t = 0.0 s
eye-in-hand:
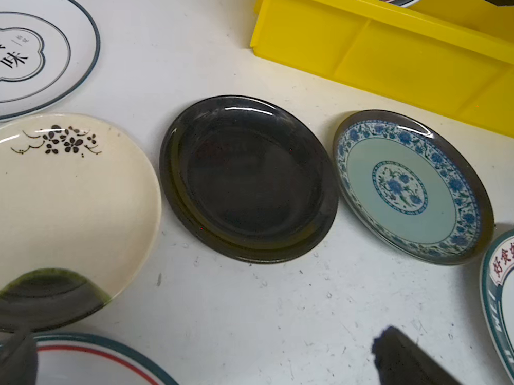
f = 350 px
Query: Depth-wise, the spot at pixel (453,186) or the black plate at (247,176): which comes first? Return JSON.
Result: {"estimate": "black plate at (247,176)"}
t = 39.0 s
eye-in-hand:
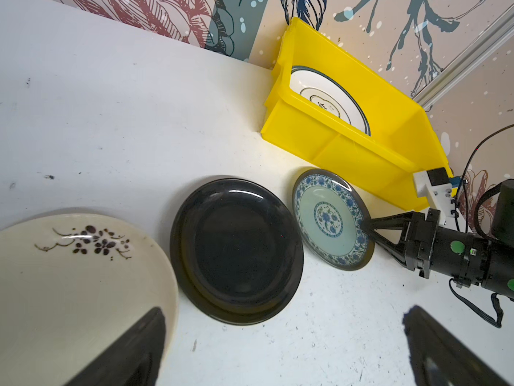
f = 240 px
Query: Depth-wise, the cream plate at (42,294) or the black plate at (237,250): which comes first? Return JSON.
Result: {"estimate": "cream plate"}
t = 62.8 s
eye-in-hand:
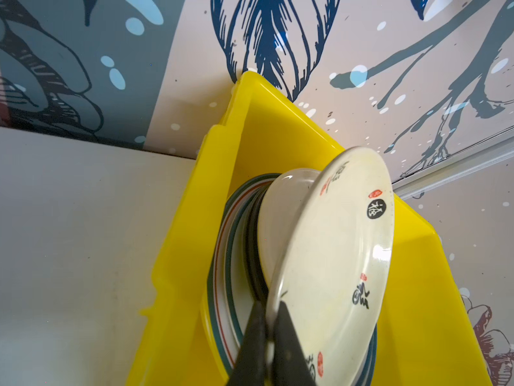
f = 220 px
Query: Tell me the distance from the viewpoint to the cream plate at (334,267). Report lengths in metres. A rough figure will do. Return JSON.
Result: {"estimate_m": 0.16}
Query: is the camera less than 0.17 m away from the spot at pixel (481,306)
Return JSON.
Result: {"estimate": false}
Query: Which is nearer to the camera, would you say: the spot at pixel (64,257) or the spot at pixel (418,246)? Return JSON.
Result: {"estimate": "spot at pixel (64,257)"}
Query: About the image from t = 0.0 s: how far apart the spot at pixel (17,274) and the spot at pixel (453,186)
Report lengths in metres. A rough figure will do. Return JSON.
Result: {"estimate_m": 0.38}
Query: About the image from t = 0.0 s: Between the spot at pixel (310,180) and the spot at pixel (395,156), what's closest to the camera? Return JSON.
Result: {"estimate": "spot at pixel (310,180)"}
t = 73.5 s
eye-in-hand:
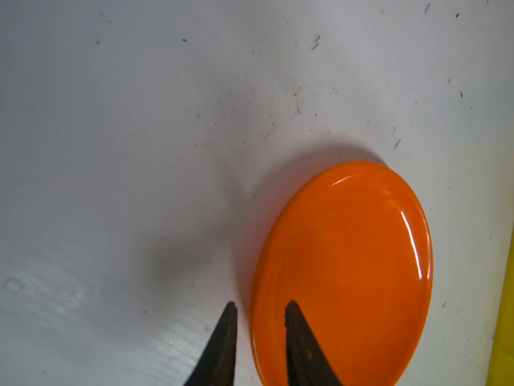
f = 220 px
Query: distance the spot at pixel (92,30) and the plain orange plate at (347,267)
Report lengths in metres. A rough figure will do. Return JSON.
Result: {"estimate_m": 0.18}
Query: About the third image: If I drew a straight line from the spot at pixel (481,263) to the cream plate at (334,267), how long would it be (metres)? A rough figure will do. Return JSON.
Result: {"estimate_m": 0.48}
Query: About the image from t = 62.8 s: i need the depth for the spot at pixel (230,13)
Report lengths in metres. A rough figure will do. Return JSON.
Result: {"estimate_m": 0.14}
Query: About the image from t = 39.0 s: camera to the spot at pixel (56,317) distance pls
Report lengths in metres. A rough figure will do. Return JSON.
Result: {"estimate_m": 0.20}
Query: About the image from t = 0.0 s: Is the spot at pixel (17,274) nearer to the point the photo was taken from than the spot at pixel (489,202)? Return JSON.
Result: {"estimate": true}
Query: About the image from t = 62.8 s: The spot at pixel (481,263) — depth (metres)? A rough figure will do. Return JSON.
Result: {"estimate_m": 0.41}
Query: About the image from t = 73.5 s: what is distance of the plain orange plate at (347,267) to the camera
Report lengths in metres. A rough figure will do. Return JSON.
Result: {"estimate_m": 0.15}
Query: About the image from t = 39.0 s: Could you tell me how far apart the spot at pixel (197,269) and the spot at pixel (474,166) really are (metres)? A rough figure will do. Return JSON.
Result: {"estimate_m": 0.74}
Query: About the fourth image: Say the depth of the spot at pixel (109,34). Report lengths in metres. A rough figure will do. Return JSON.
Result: {"estimate_m": 0.09}
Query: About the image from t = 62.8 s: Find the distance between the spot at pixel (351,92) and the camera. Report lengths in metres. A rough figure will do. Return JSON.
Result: {"estimate_m": 0.23}
